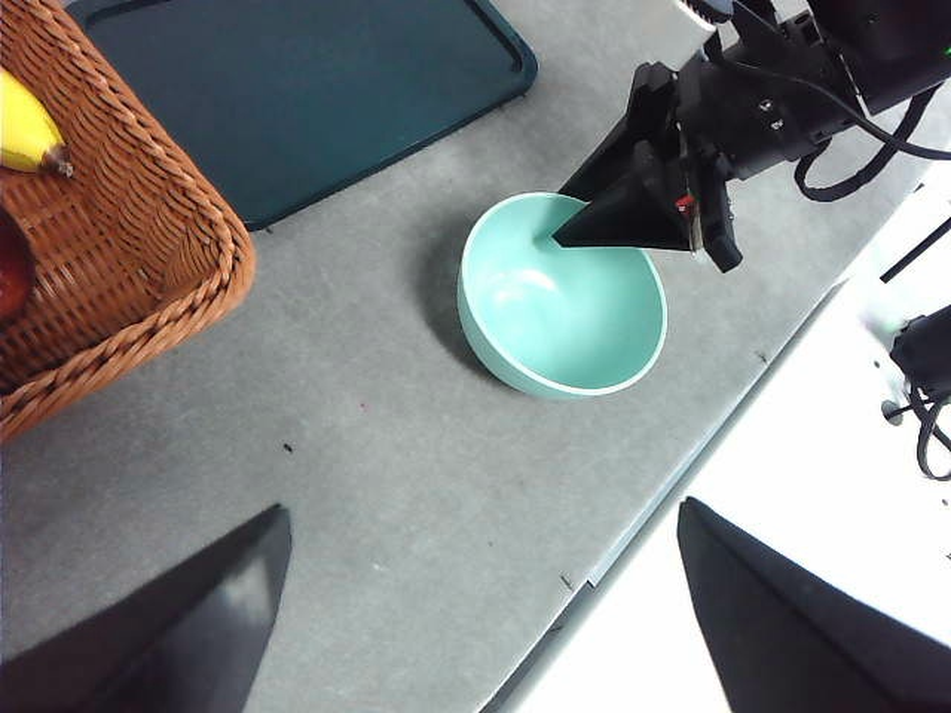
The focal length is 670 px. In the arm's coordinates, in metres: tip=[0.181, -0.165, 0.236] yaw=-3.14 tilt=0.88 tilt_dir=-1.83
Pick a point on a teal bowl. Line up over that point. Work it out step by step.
Teal bowl: pixel (571, 348)
Where the gripper would land: (346, 635)
Offset right in the picture ≈ 0.116 m
Offset up in the picture ≈ 0.159 m
Picture right, in the arm's axes = (cos(yaw), sin(yaw)) = (cos(-3.14), sin(-3.14)) = (-1.000, -0.002)
Picture up, in the arm's axes = (-sin(yaw), cos(yaw)) = (0.002, -1.000)
Move = offset right × picture right + offset up × picture up = 0.116 × (-1.000, -0.002) + 0.159 × (0.002, -1.000) = (-0.116, -0.159) m
Goal = tip + move = (0.181, -0.165) + (-0.116, -0.159) = (0.065, -0.324) m
Distance to move = √((-0.116)² + (-0.159)²) = 0.197 m
Lined up to begin with (within 0.02 m)? 0.197 ≥ 0.02, so no
